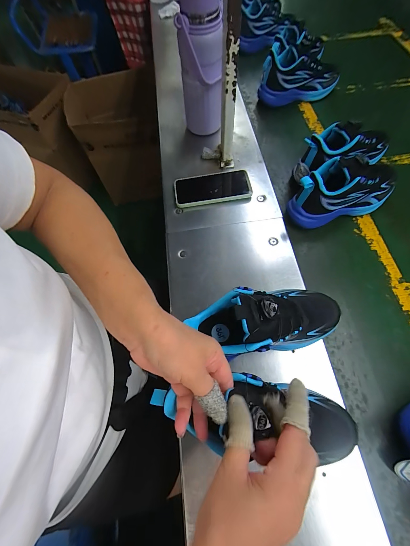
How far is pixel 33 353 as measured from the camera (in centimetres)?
15.8

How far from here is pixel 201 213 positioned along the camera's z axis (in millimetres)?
491

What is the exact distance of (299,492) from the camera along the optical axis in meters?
0.172

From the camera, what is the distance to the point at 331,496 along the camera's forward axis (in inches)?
11.23

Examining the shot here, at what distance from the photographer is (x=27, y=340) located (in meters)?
0.156

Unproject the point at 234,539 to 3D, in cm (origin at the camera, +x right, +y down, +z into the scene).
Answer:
(1.9, 17.7, 15.4)

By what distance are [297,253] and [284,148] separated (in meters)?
0.301

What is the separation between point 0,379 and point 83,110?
1401mm

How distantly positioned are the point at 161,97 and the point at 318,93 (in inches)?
17.05

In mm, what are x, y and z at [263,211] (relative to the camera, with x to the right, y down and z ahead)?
(122, -129, 482)

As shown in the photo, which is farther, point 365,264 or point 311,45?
point 311,45

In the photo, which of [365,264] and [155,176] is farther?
[155,176]

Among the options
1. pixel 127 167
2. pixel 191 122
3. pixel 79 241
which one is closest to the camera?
pixel 79 241

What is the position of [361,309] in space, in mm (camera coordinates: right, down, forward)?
(273, 63, 403)

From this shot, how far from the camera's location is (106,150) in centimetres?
103.7

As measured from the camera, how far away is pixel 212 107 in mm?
546

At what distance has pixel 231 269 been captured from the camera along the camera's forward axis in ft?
1.382

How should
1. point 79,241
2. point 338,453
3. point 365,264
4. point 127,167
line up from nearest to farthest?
point 79,241, point 338,453, point 365,264, point 127,167

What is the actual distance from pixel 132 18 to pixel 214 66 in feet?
2.934

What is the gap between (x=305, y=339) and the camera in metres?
0.325

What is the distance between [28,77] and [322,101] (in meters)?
1.336

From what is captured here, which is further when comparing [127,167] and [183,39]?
[127,167]

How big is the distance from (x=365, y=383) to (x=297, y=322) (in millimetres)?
169
